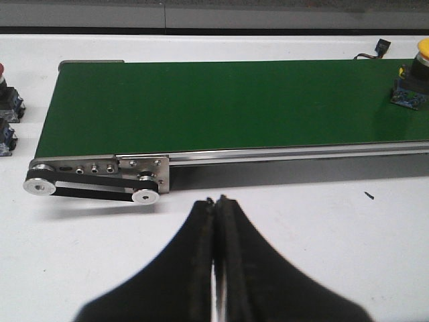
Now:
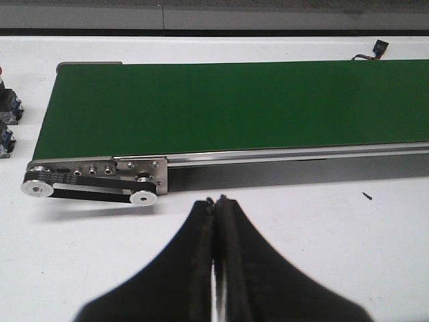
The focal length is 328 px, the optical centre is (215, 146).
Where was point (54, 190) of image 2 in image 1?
[56, 188]
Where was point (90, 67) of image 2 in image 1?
[92, 65]
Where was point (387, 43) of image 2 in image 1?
[389, 43]
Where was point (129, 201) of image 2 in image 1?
[131, 200]
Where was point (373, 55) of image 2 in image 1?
[375, 54]
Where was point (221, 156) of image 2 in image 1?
[222, 155]
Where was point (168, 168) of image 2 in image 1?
[170, 166]
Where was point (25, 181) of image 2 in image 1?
[27, 179]
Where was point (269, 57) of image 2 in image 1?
[271, 56]
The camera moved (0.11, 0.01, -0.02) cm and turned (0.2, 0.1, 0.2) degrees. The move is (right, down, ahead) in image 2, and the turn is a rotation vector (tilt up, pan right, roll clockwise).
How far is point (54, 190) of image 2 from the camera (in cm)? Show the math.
Same point in image 1: (56, 188)
Lens distortion: small
Corrected for the turn = (56, 188) rotated by (-0.2, -0.1, -0.2) degrees = (55, 190)
Shift in x = 55 − 54 = 1 px, too small to triangulate
Depth by eye ≈ 32.5 cm
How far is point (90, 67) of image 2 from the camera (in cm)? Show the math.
Same point in image 1: (92, 65)
Lens distortion: small
Corrected for the turn = (92, 65) rotated by (-0.2, -0.1, -0.2) degrees = (91, 67)
Shift in x = 91 − 90 = 1 px, too small to triangulate
Depth by eye ≈ 41.2 cm
